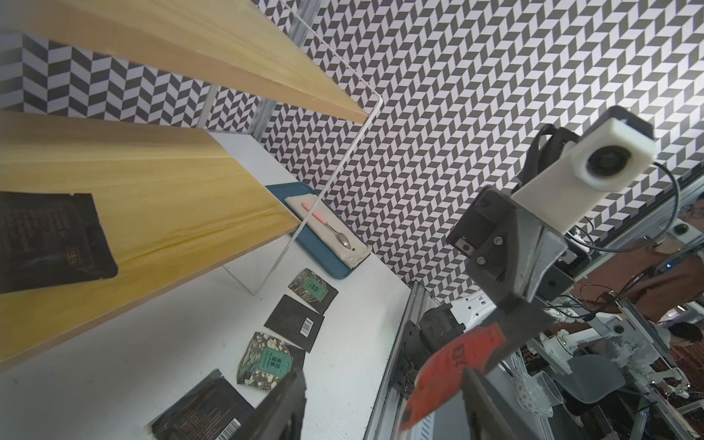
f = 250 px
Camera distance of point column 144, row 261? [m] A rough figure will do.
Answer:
0.20 m
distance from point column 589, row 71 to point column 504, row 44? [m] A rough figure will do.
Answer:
0.20 m
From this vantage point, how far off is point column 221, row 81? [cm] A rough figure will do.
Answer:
12 cm
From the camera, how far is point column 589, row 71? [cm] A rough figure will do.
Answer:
58 cm
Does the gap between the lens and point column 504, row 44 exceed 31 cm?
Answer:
yes
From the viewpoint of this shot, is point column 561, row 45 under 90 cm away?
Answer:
yes
